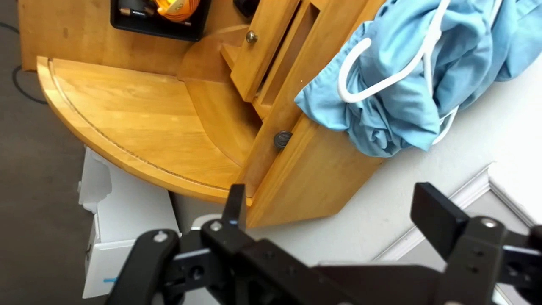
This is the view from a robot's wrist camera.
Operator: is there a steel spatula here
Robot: no
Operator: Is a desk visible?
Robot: yes
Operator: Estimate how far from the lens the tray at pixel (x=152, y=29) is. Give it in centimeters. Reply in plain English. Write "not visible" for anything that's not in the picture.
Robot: About 60.4 centimeters from the camera.
